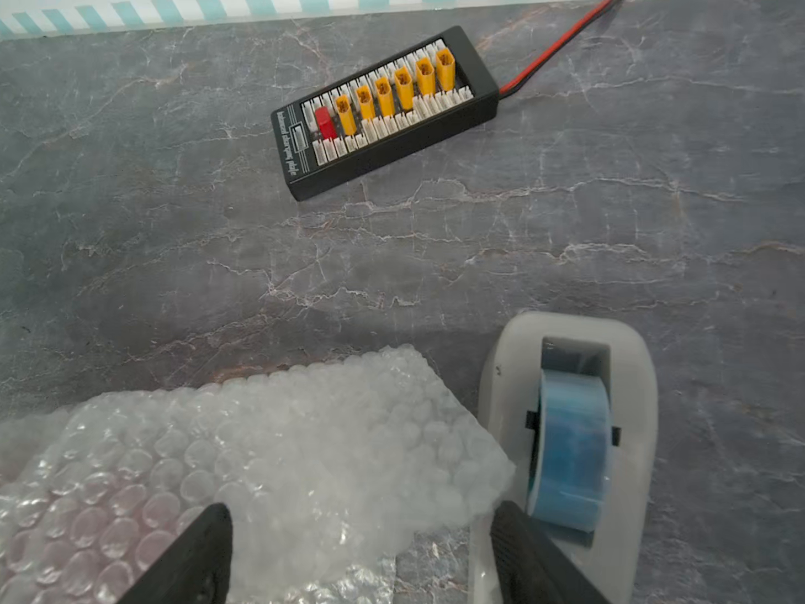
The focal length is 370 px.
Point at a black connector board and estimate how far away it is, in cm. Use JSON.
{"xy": [422, 95], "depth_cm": 24.6}
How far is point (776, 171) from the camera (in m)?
0.190
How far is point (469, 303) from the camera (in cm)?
20.5
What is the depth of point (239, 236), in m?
0.262
